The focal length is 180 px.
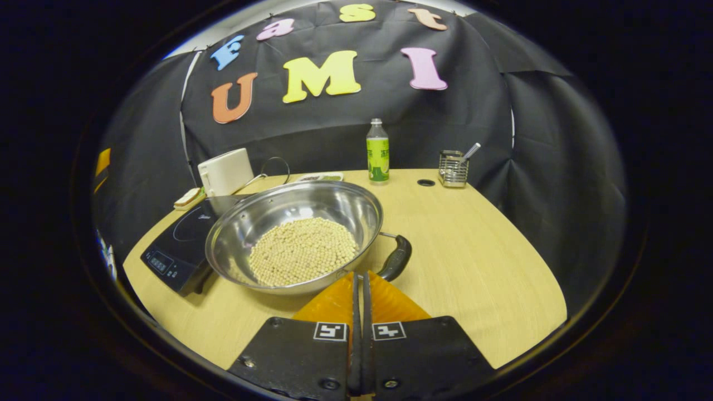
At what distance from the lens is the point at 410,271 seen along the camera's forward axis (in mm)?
224

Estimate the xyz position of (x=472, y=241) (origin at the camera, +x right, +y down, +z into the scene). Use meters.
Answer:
(0.200, 0.072, 0.261)

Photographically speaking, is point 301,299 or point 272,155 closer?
point 301,299

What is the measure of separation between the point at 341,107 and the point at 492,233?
2.438ft

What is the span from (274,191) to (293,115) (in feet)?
1.832

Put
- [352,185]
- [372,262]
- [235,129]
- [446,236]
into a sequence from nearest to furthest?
1. [372,262]
2. [446,236]
3. [352,185]
4. [235,129]

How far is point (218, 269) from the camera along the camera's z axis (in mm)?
156

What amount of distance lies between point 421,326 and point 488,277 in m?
0.204

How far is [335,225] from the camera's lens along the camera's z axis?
0.324m

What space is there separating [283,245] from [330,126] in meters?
0.631

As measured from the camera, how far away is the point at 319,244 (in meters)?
0.282

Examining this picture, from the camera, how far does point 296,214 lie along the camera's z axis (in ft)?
1.160

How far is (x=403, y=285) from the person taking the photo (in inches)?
7.98

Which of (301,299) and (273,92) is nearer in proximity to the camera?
(301,299)

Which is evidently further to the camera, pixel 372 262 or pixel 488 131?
pixel 488 131

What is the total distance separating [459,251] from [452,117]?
701 millimetres

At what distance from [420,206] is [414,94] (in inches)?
23.12

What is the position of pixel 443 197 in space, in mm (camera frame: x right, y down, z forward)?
(220, -22, 422)

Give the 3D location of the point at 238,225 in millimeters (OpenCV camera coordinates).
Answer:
(-221, 41, 278)

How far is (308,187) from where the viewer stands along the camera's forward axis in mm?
364

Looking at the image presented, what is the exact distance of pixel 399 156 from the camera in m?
0.748

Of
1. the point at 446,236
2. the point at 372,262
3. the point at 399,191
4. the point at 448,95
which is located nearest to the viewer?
the point at 372,262

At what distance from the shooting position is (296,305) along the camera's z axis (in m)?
0.178
